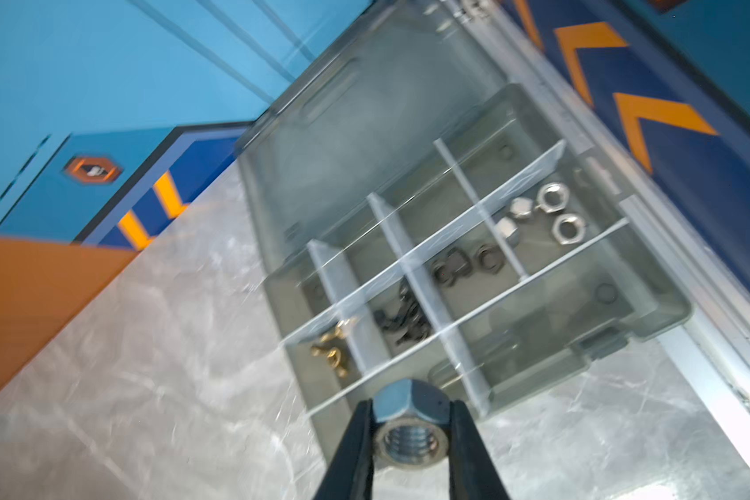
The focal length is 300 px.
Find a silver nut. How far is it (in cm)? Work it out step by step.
Location: (410, 406)
Opposite edges: (375, 424), (449, 424)
Size in the image = 449 - 375 = 74 px
Real size ≈ 1.9 cm
Distance from the camera = focal length · real size / size in the image = 300 · 1.9 / 74 = 7.7 cm
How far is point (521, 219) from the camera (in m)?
0.269
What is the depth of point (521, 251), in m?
0.266
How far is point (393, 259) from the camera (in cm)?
30.9
